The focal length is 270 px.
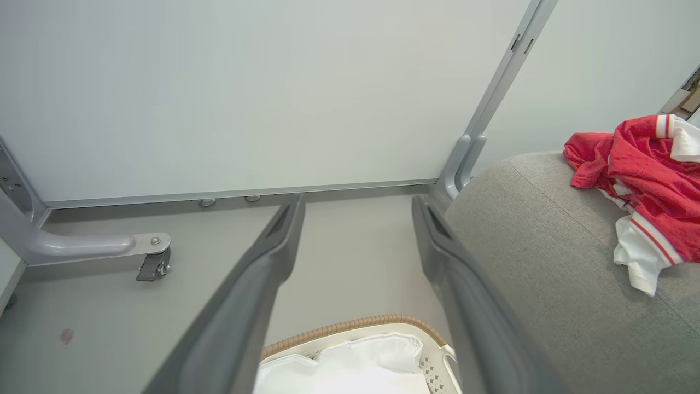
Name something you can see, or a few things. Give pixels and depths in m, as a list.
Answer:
- wall post [492,98]: 0.696 m

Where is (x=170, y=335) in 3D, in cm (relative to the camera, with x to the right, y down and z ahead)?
(-30.5, 24.8, 43.1)

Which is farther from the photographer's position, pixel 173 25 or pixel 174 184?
pixel 174 184

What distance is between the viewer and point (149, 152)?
1.581ft

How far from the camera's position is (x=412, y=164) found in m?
0.758

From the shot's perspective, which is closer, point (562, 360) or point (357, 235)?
point (562, 360)

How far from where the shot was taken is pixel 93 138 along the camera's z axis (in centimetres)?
43.1

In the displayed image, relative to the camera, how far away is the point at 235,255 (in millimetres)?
569

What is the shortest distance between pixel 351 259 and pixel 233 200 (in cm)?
34.4

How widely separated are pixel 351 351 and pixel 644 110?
143.4 cm

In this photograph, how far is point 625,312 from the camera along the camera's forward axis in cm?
29.3

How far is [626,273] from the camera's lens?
0.306 m

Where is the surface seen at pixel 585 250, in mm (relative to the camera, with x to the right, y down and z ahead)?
(312, 83, 343)

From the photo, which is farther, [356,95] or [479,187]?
[356,95]

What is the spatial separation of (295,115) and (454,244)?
1.672 feet

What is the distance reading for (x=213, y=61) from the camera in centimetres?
42.5

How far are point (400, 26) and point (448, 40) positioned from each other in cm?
12.2

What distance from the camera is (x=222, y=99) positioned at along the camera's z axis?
1.537ft
